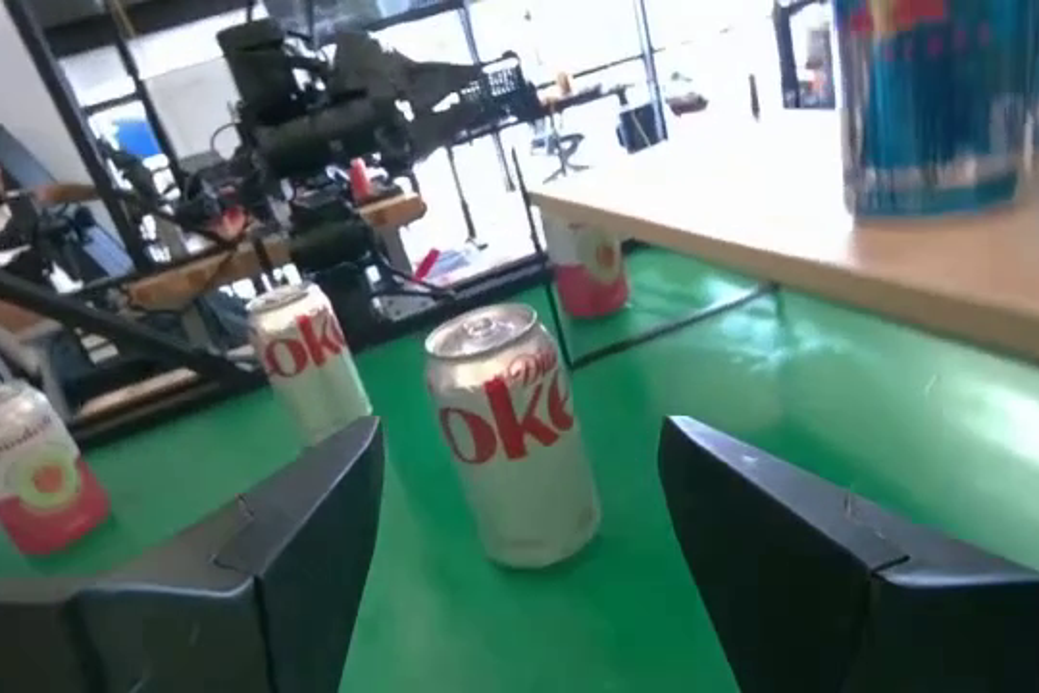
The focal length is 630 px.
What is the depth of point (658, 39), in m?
2.768
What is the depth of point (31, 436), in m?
0.463
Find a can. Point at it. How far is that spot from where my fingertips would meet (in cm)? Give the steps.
Where the fingertips would meet: at (537, 454), depth ≈ 10.9 cm
Can: at (514, 462), depth ≈ 30.0 cm
Forward = object depth − fingertip depth = 30.0 − 10.9 = 19.1 cm
Right of the fingertips ≈ 0.7 cm
Down from the fingertips ≈ 3.6 cm
Distance = √(forward² + right² + down²) = √(19.1² + 0.7² + 3.6²) = 19.4 cm
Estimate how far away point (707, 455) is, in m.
0.089
